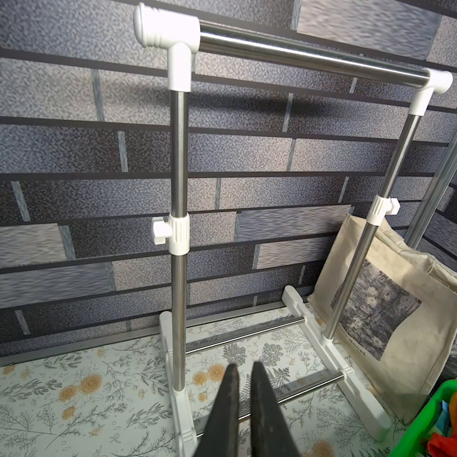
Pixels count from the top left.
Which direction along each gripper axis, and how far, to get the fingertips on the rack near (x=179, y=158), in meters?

Shift 0.068m left, 0.024m up and 0.219m forward.

